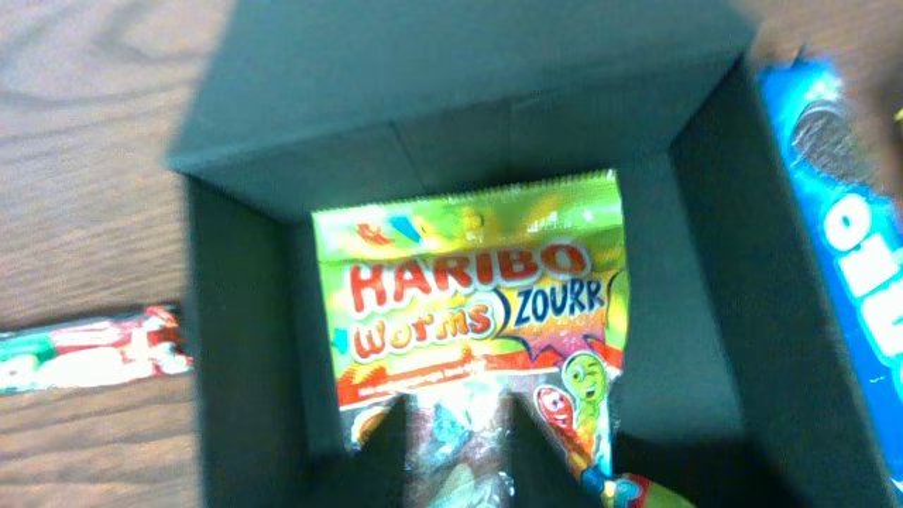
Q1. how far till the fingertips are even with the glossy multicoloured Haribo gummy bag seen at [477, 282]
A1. 0.090 m

